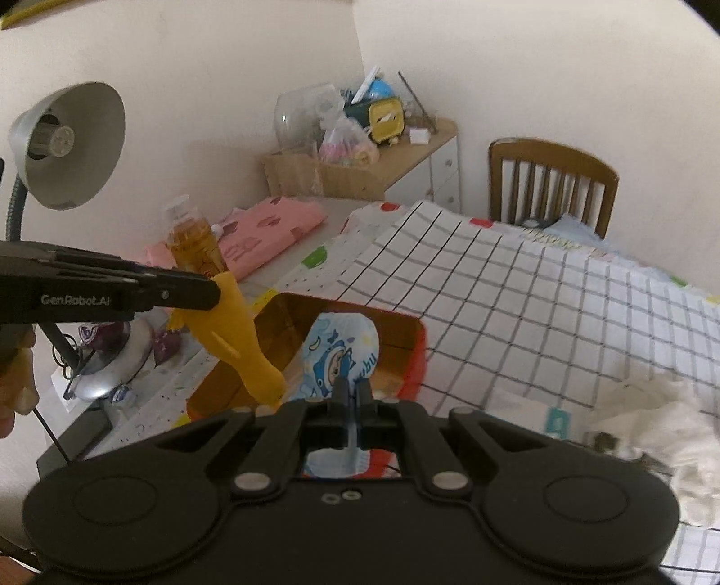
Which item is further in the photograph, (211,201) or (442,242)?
(211,201)

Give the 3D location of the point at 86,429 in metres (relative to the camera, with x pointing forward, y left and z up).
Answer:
(0.334, 0.373, -0.171)

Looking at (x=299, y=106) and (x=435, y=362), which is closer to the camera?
(x=435, y=362)

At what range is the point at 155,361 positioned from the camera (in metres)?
0.425

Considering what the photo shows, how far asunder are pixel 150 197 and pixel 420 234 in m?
0.552

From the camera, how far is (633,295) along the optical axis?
0.360 m

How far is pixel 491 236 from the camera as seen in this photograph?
1.693 feet

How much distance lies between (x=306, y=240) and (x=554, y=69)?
94.8 centimetres

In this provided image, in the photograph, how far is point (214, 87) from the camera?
24.17 inches

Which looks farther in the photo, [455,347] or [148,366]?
[148,366]

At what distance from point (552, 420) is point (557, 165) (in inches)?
36.13

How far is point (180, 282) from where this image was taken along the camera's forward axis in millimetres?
172

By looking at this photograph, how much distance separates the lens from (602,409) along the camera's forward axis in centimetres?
26.3

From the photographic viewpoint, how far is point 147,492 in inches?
1.83

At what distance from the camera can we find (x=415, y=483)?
0.057 meters

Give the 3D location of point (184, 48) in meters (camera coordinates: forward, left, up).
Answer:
(0.506, 0.374, 0.573)

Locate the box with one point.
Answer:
[407, 360]

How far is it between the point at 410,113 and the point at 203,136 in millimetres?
691
